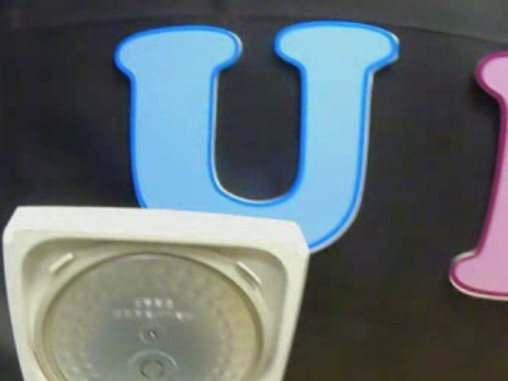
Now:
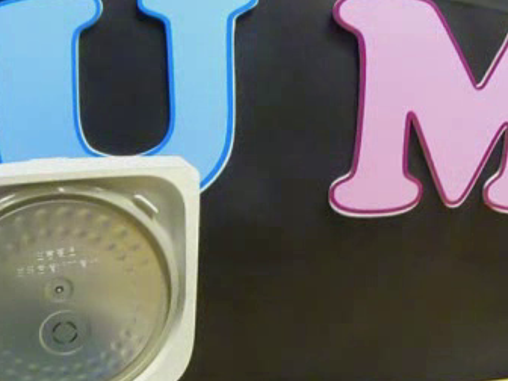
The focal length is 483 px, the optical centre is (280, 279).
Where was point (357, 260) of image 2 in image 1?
[471, 338]
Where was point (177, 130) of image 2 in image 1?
[304, 185]
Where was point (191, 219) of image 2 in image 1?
[293, 288]
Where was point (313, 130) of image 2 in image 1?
[444, 199]
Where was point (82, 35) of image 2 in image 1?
[220, 75]
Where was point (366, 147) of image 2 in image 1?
[496, 225]
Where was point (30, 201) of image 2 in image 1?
[135, 254]
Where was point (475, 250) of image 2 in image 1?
out of view
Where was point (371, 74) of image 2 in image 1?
out of view
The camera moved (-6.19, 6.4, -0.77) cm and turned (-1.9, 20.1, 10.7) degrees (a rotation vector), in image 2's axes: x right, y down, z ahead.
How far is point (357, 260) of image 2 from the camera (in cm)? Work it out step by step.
Same point in image 1: (471, 338)
Lens distortion: too large to triangulate
Depth ≈ 62.2 cm
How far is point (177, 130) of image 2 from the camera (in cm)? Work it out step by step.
Same point in image 1: (304, 185)
Lens distortion: too large to triangulate
Depth ≈ 51.9 cm
